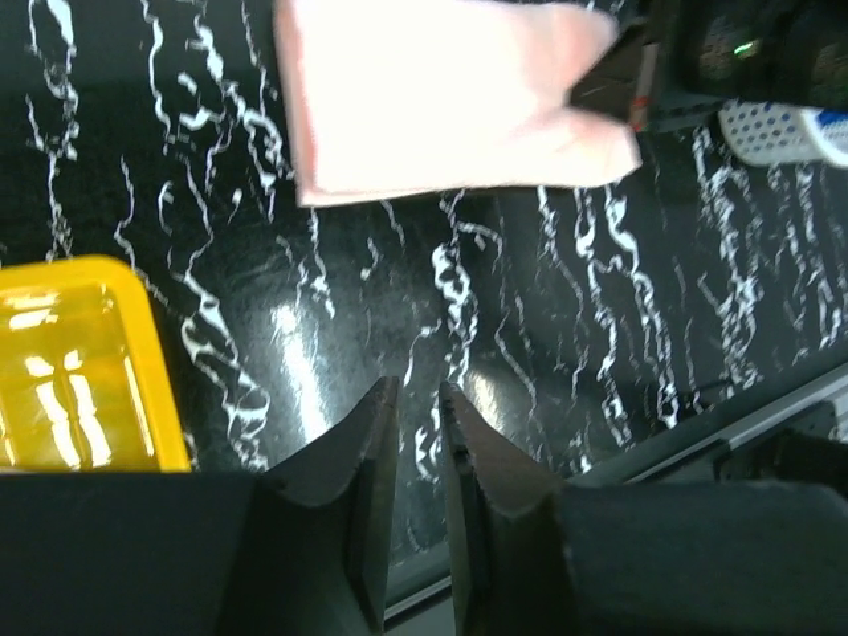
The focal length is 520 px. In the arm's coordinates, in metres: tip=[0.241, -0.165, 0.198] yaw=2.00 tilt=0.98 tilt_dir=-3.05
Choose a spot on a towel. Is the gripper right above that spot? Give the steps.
Towel: at (414, 96)
Spot straight below the gripper: (287, 361)
Gap right in the image ≈ 0.071 m
Gap up in the image ≈ 0.170 m
Image right, in the arm's axes = (cos(yaw), sin(yaw)) = (cos(2.00), sin(2.00)) = (-0.416, 0.909)
Image up, in the arm's axes = (-sin(yaw), cos(yaw)) = (-0.909, -0.416)
Move = gap right × image right + gap up × image up = 0.071 × (-0.416, 0.909) + 0.170 × (-0.909, -0.416) = (-0.184, -0.006) m
Target = tip + move = (0.241, -0.165) + (-0.184, -0.006) = (0.057, -0.171) m
Distance to move = √((-0.184)² + (-0.006)²) = 0.184 m
Lined up (within 0.02 m)? 0.184 ≥ 0.02, so no
